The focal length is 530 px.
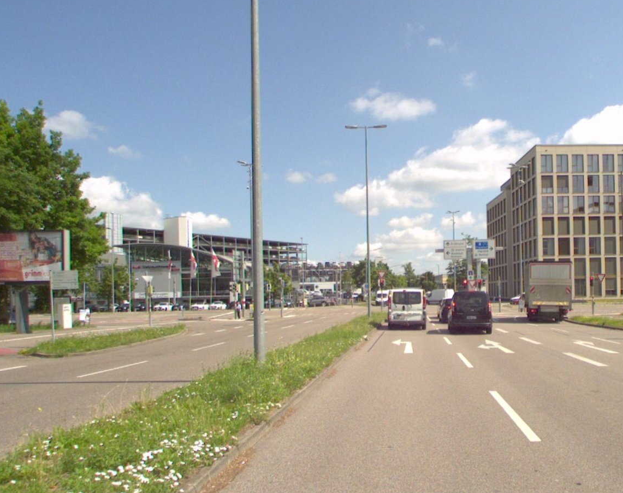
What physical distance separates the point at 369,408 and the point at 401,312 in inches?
707

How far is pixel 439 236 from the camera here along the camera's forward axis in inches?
1872

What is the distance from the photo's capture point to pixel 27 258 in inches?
1190

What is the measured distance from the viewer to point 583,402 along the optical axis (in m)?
6.84

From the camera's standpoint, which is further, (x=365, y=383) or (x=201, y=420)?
(x=365, y=383)

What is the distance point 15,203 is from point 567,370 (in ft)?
107

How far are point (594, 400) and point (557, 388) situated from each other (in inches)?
44.2

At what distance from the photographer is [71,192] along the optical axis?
43.1 metres

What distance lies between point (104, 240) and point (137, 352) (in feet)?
95.9

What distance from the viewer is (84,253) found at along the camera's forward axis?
41067 millimetres

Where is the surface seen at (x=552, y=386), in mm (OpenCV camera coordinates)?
(4044, 2289, 8134)

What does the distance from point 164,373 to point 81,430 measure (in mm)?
6281

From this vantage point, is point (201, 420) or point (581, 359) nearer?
point (201, 420)

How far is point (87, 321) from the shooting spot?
38174mm

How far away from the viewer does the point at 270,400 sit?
22.7 ft

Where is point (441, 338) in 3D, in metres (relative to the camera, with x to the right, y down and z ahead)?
(5.10, 3.45, 19.55)

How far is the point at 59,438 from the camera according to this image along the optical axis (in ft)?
17.6

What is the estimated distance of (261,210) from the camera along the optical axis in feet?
32.1

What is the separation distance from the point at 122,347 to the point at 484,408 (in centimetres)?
1708

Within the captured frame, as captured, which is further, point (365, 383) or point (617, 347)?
point (617, 347)

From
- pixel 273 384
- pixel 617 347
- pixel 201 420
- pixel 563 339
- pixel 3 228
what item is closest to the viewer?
pixel 201 420

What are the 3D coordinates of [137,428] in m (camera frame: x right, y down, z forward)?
(-1.74, 1.87, 5.72)

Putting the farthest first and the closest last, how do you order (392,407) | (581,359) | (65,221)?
1. (65,221)
2. (581,359)
3. (392,407)
